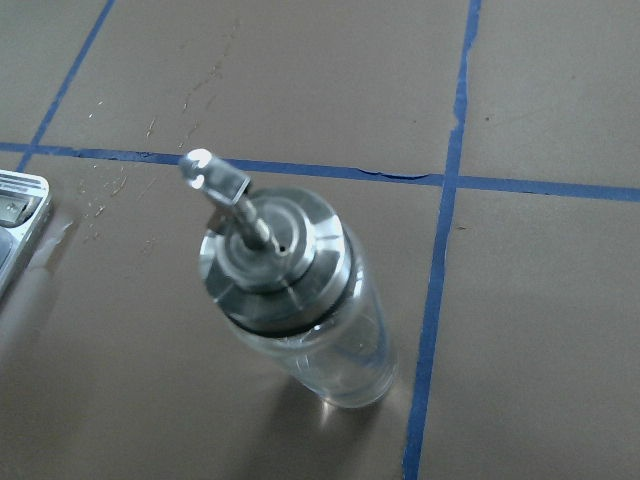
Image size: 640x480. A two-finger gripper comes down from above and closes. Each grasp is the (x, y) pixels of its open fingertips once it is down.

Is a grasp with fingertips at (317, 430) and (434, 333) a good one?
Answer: No

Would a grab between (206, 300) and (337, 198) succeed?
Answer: Yes

